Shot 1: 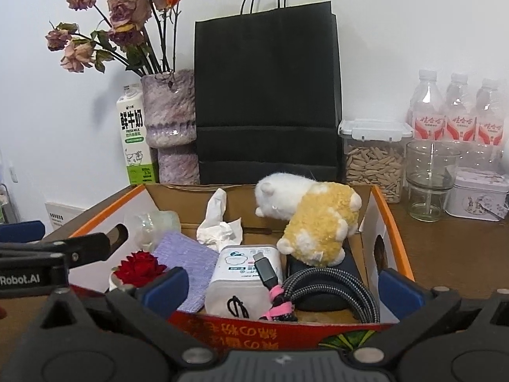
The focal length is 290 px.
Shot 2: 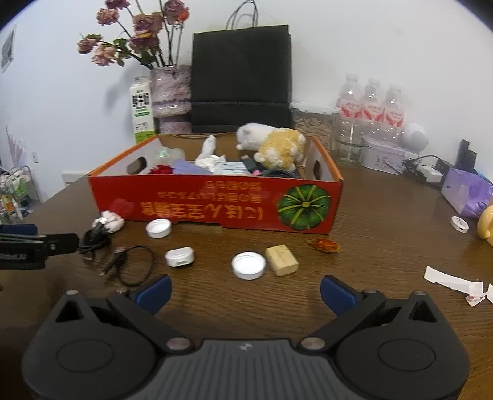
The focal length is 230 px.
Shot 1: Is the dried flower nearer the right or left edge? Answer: left
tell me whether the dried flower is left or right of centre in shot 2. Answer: right
